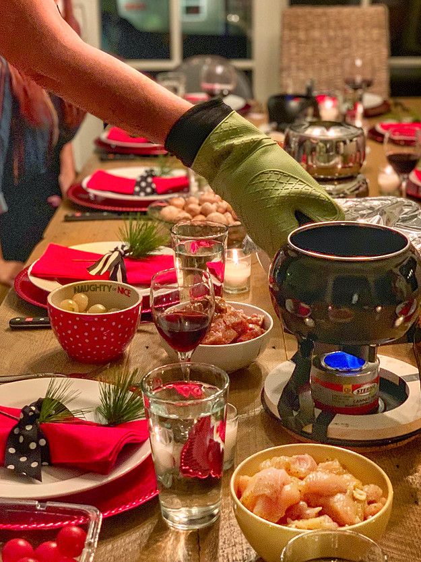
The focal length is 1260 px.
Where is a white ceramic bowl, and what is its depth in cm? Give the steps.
Position in the image: (232, 350)
Opposite edges: (174, 360), (273, 325)
Apparent size = √((273 - 174)² + (360 - 325)²) = 105 px
Physical size ≈ 13.6 cm
Depth = focal length × physical size / apparent size = 1260 × 13.6 / 105 = 163.2 cm
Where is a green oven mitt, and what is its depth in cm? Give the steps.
Position in the image: (252, 174)
Opposite edges: (184, 115), (322, 220)
Apparent size = √((322 - 184)² + (220 - 115)²) = 173 px
Physical size ≈ 24.0 cm
Depth = focal length × physical size / apparent size = 1260 × 24.0 / 173 = 174.8 cm
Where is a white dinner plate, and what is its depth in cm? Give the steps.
Position in the image: (96, 250)
Opposite edges: (27, 275), (172, 250)
Apparent size = √((172 - 27)² + (275 - 250)²) = 147 px
Physical size ≈ 23.9 cm
Depth = focal length × physical size / apparent size = 1260 × 23.9 / 147 = 204.9 cm
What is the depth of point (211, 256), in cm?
184.4
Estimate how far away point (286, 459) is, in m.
1.391
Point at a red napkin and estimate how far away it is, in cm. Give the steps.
Position in the image: (79, 272)
Opposite edges: (35, 264), (172, 267)
Apparent size = √((172 - 35)² + (267 - 264)²) = 137 px
Physical size ≈ 21.5 cm
Depth = focal length × physical size / apparent size = 1260 × 21.5 / 137 = 197.7 cm
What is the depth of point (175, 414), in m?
1.369
